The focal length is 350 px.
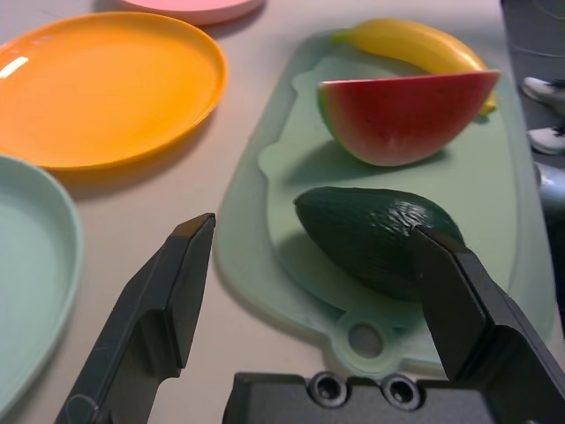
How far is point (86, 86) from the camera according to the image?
0.307 meters

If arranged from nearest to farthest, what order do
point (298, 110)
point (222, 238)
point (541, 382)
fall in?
point (541, 382)
point (222, 238)
point (298, 110)

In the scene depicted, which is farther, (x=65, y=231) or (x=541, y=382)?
(x=65, y=231)

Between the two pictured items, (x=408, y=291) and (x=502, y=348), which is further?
(x=408, y=291)

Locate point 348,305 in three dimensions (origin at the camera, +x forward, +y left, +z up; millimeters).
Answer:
(202, -38, -53)

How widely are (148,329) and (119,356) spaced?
1.1cm

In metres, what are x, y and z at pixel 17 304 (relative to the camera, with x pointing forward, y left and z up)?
(0.202, 0.155, -0.053)

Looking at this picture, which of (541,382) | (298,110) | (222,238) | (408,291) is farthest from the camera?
(298,110)

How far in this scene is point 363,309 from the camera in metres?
0.200

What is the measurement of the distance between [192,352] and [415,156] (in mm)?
200

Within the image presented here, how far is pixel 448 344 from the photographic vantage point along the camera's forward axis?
96mm

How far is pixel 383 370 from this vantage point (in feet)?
0.591

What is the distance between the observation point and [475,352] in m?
0.083

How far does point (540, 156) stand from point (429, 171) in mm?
1517

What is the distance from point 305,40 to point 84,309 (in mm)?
323

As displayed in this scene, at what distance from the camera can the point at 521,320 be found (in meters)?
0.078

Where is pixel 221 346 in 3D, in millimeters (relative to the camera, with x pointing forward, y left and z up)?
(194, 34, -74)

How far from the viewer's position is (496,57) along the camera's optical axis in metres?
0.355

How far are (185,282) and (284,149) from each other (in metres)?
0.196

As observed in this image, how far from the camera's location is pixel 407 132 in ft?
0.793

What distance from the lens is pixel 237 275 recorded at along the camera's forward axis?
0.217 m

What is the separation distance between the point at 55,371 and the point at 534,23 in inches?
103.14

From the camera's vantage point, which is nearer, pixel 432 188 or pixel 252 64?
pixel 432 188
